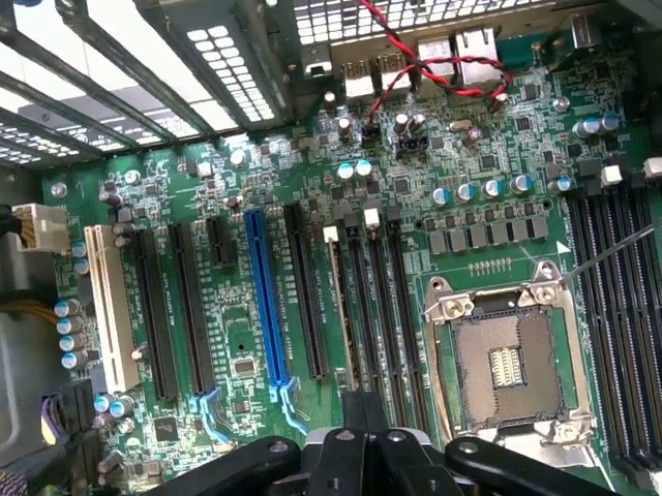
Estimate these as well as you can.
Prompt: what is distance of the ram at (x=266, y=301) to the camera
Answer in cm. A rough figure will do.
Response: 21 cm

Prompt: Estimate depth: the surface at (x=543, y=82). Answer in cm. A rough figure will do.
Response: 21 cm

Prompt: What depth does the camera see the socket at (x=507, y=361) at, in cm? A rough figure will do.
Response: 21 cm

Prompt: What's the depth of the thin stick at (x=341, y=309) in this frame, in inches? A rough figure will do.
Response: 8 in

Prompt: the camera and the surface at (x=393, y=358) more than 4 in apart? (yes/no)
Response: yes

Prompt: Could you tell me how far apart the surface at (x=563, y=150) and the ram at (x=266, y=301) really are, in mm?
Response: 172 mm

